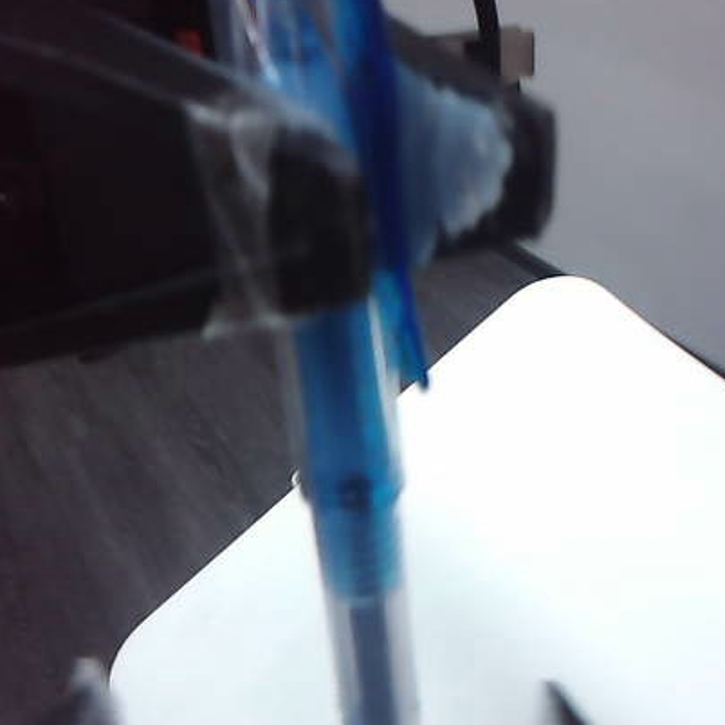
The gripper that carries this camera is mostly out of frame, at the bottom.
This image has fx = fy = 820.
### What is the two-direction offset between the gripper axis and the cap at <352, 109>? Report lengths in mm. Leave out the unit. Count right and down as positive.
(4, -62)

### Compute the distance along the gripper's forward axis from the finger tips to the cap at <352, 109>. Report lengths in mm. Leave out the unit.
20

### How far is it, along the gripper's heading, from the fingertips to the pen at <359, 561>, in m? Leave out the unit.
0.012

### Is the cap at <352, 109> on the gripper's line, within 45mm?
no

